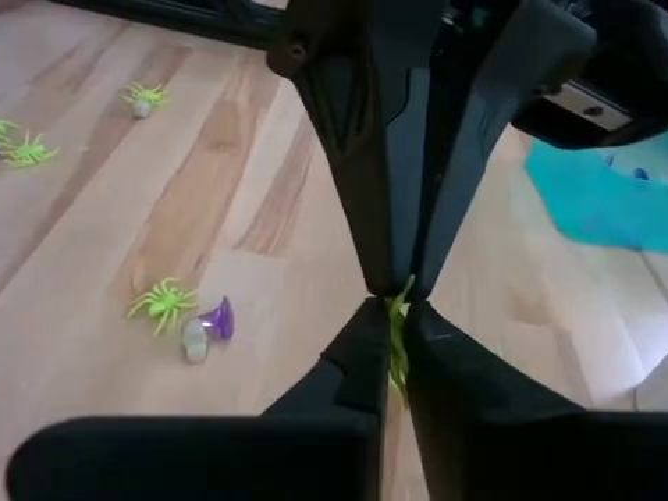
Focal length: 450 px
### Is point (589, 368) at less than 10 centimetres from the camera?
no

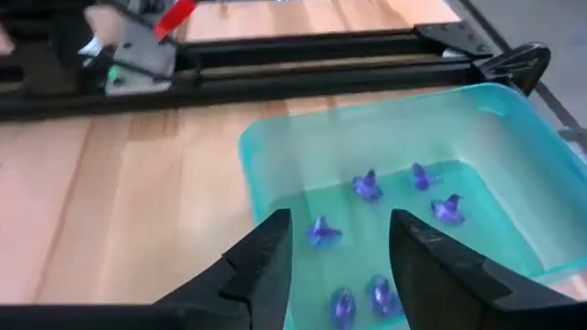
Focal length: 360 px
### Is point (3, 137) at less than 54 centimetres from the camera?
yes

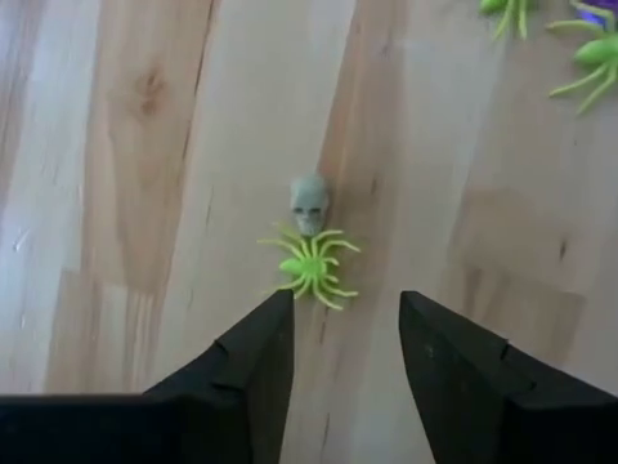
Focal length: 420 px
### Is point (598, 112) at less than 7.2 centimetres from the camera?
no

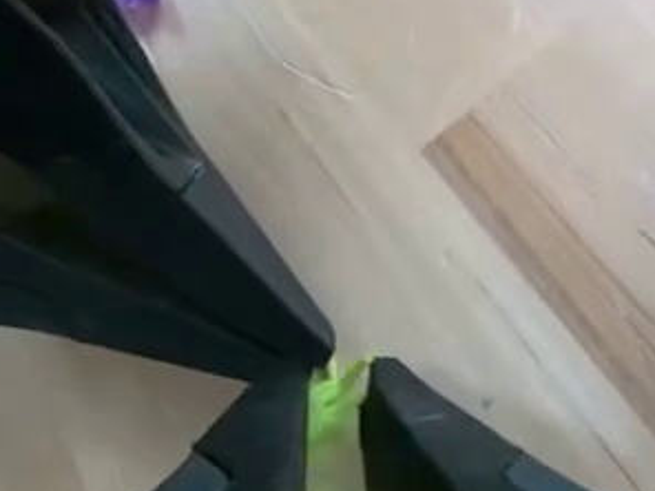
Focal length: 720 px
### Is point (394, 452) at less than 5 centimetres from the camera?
no

